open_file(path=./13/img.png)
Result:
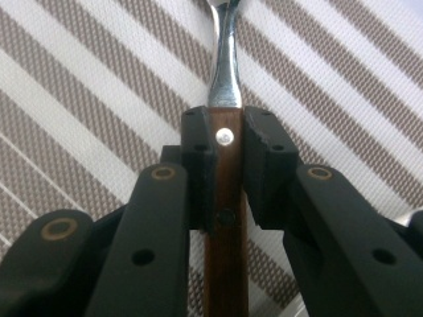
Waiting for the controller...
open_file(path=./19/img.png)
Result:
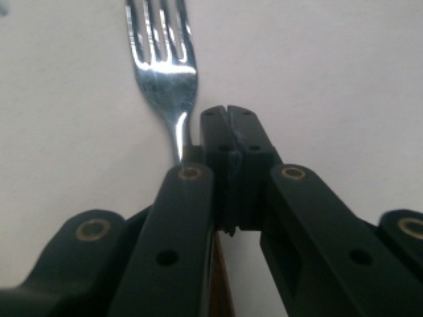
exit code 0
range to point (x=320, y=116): 4.8 inches
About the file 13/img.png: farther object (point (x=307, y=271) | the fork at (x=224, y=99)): the fork at (x=224, y=99)
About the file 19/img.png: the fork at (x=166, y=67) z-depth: 4.5 inches
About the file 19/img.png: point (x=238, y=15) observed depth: 4.8 inches
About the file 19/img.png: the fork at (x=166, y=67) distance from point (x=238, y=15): 1.5 inches
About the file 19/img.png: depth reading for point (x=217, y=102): 4.5 inches
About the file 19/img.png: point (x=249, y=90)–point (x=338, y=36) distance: 2.0 inches
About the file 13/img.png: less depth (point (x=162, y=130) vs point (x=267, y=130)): point (x=267, y=130)
